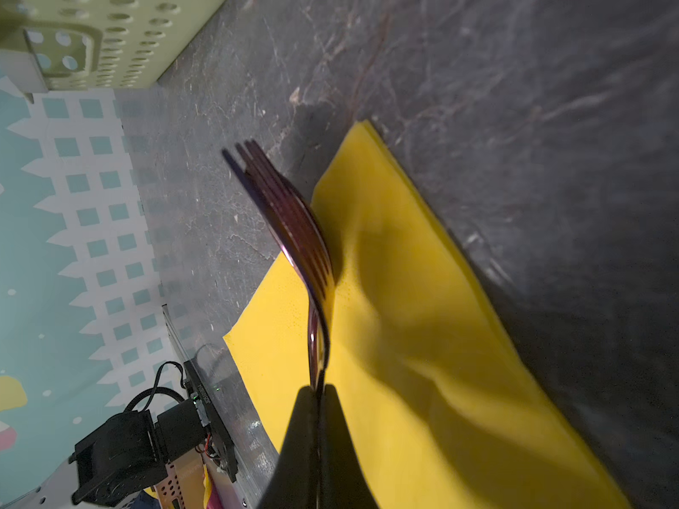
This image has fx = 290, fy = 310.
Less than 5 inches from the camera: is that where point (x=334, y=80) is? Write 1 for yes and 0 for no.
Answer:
1
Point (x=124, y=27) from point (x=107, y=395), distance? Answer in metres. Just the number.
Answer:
0.74
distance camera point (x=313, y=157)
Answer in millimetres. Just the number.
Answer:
100
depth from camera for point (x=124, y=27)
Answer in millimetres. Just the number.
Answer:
118
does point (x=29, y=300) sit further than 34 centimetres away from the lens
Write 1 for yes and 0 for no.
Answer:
1
